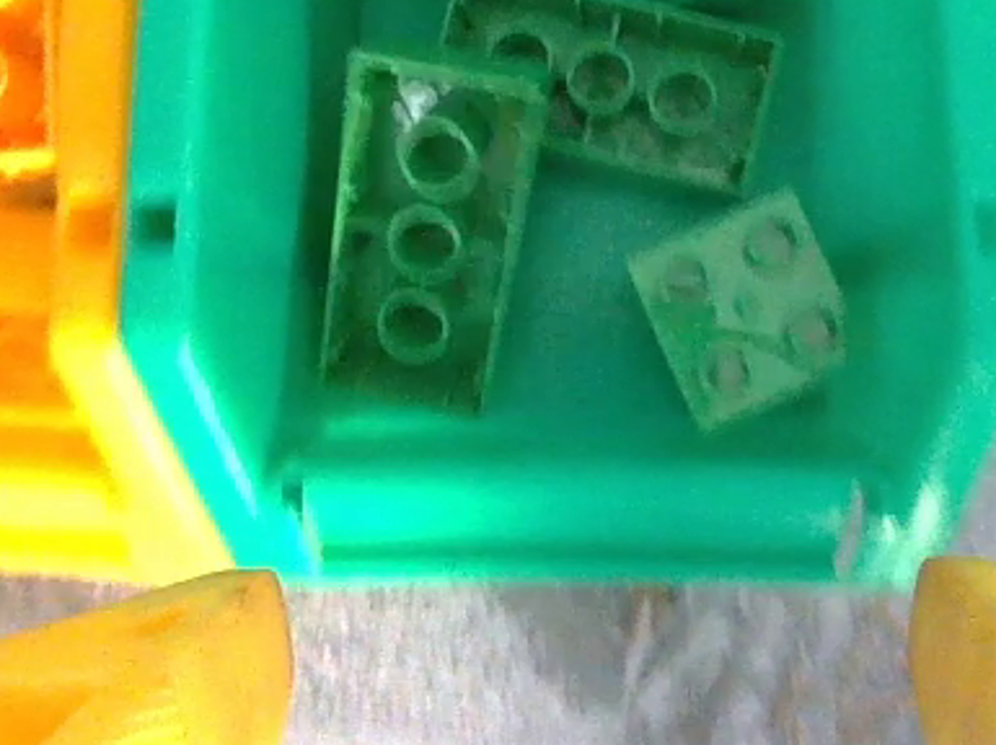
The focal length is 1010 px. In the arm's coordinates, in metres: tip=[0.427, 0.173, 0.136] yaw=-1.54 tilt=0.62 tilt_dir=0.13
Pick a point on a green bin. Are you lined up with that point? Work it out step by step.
Green bin: pixel (588, 516)
Where the gripper would land if it went straight down: (631, 524)
Gap right in the image ≈ -0.006 m
Gap up in the image ≈ 0.002 m
Image right, in the arm's axes = (cos(yaw), sin(yaw)) = (cos(-1.54), sin(-1.54)) = (0.031, -1.000)
Image up, in the arm's axes = (-sin(yaw), cos(yaw)) = (1.000, 0.031)
Move = gap right * image right + gap up * image up = -0.006 * (0.031, -1.000) + 0.002 * (1.000, 0.031) = (0.002, 0.006) m
Goal = tip + move = (0.427, 0.173) + (0.002, 0.006) = (0.429, 0.179) m
Length of the move = sqrt(0.002^2 + 0.006^2) = 0.006 m
Lined up (within 0.02 m)? 0.006 < 0.02, so yes
